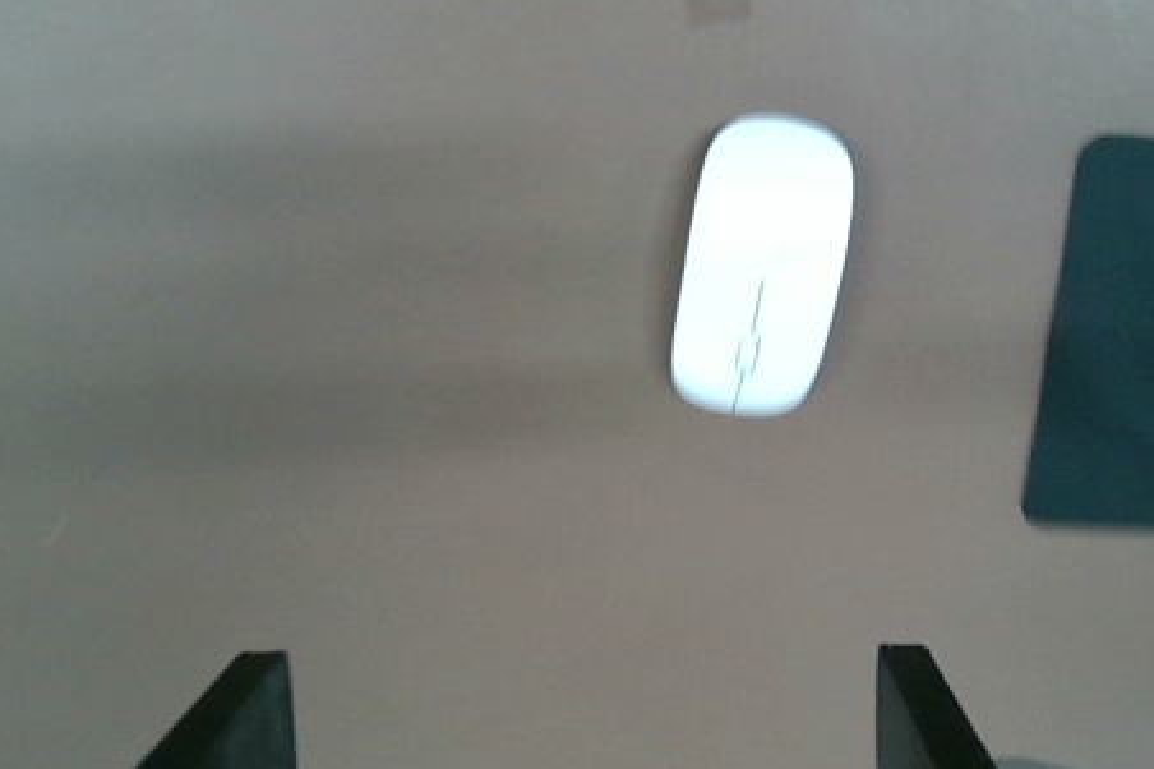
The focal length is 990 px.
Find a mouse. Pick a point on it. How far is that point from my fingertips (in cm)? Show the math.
Where the fingertips would meet: pixel (589, 666), depth ≈ 16.4 cm
Mouse: pixel (772, 218), depth ≈ 36.5 cm
Forward = object depth - fingertip depth = 36.5 - 16.4 = 20.1 cm
Right of the fingertips ≈ 5.5 cm
Down from the fingertips ≈ -8.9 cm
Straight-line distance = sqrt(forward^2 + right^2 + down^2) = sqrt(20.1^2 + 5.5^2 + (-8.9)^2) = 22.7 cm
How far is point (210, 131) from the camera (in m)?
0.369
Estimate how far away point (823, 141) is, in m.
0.363
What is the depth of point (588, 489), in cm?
40.5
